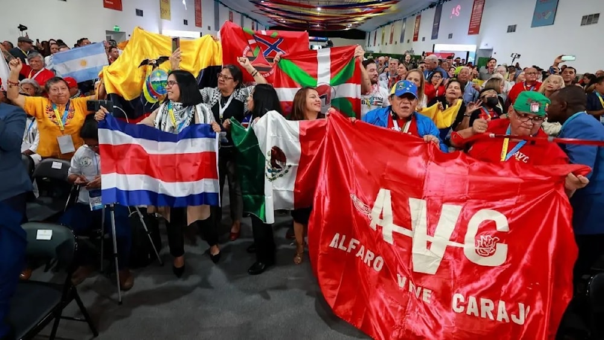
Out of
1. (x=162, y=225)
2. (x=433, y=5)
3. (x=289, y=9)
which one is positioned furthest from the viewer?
(x=289, y=9)

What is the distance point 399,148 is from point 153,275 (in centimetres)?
235

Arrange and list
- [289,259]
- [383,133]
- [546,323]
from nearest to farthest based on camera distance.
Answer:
[546,323], [383,133], [289,259]

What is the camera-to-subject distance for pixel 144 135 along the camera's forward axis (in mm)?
2652

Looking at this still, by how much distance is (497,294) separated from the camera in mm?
1993

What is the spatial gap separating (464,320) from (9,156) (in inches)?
109

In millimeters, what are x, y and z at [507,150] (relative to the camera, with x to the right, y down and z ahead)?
(1363, -133, 2322)

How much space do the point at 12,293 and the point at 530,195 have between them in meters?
2.85

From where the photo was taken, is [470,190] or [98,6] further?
[98,6]

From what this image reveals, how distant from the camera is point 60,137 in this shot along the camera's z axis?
3492mm

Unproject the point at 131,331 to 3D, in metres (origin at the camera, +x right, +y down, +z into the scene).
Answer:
(-1.18, 1.13, 2.43)

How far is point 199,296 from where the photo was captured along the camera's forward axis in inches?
111

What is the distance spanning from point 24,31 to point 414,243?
1103 cm

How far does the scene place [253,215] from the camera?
3055 millimetres

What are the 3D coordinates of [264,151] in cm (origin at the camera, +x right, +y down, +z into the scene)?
(-31, -15, 288)

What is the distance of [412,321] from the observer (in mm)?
2127

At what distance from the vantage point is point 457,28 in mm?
18016

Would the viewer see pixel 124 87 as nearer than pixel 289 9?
Yes

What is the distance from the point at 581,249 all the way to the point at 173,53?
4.58m

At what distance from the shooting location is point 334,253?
2508mm

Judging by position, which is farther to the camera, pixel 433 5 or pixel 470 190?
pixel 433 5

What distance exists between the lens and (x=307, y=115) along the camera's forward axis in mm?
3146

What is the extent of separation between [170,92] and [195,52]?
1997 millimetres
